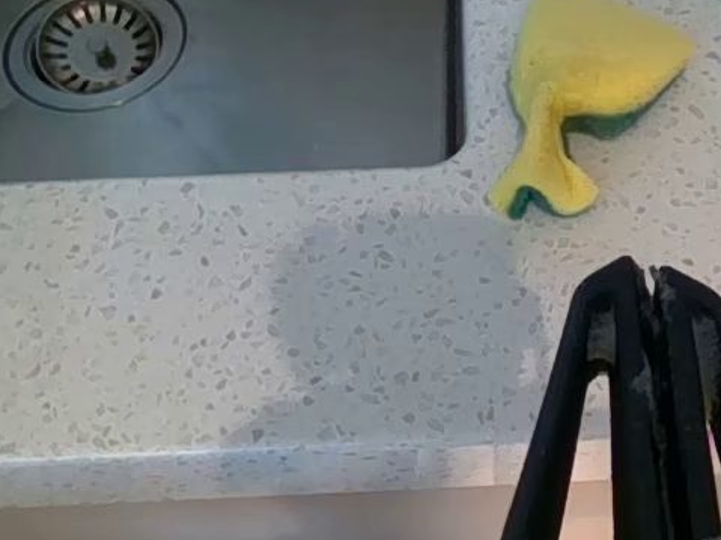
Q: Depth estimate for the spot at pixel [219, 483], please. Round it.
A: Somewhere near 31 cm.
Q: Let me check the distance from the spot at pixel [219, 483] to the spot at pixel [602, 209]. Round it.
A: Close to 15 cm.
Q: What's the depth of the spot at pixel [410, 528] in this frame? Round it.
A: Looks like 34 cm.
Q: Work out how far the spot at pixel [602, 209] is from the camera's viewpoint. Round it.
A: The spot at pixel [602, 209] sits about 33 cm away.
Q: How do the spot at pixel [401, 110] and the spot at pixel [586, 172] compare, which is closer to the camera?
A: The spot at pixel [586, 172] is the nearer one.
Q: Distance of the spot at pixel [301, 418] from the lens? Round it.
A: Roughly 30 cm from the viewpoint.
Q: please estimate depth for the spot at pixel [655, 78]
Round it.
A: The depth is 33 cm.
